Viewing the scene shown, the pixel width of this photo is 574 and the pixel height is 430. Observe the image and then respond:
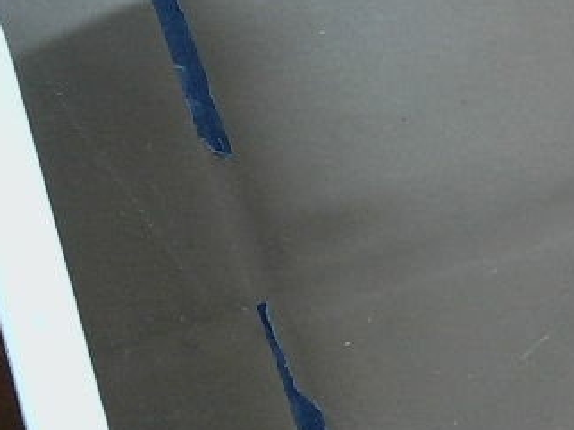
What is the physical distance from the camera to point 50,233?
140mm

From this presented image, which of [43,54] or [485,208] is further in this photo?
[43,54]

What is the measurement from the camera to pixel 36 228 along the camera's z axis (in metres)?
0.138

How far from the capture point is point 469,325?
26.5cm

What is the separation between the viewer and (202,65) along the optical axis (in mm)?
290

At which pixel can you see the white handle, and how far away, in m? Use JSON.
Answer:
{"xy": [4, 208], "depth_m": 0.137}

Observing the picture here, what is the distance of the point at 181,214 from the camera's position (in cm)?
29.4

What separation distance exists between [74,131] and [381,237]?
0.121m

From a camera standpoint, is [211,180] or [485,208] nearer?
[485,208]

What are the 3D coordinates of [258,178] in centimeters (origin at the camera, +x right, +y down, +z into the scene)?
(-1.0, -1.3, 28.5)

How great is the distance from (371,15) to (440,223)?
71 mm

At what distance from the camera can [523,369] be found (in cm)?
26.0

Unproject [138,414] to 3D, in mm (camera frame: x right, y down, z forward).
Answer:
(-54, 73, 302)

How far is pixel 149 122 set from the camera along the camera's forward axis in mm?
296

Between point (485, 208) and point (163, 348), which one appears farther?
point (163, 348)

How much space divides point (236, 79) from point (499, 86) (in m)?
0.088

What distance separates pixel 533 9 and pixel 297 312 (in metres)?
0.123

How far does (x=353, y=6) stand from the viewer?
273 mm
